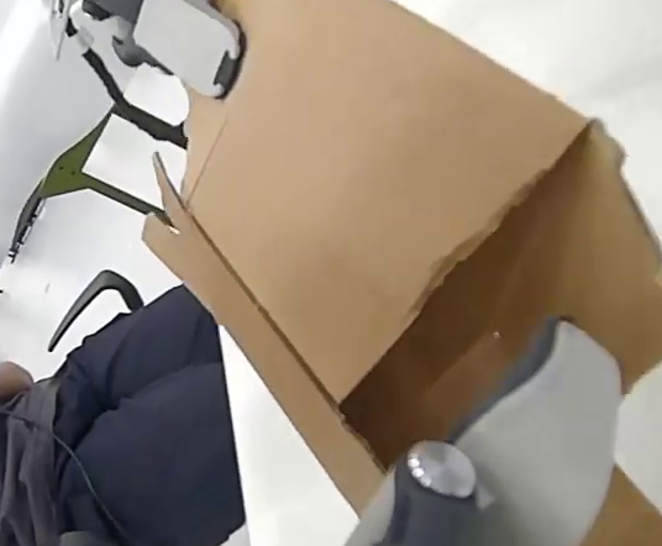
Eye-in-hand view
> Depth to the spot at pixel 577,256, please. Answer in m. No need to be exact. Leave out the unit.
0.12
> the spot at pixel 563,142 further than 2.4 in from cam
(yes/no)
yes
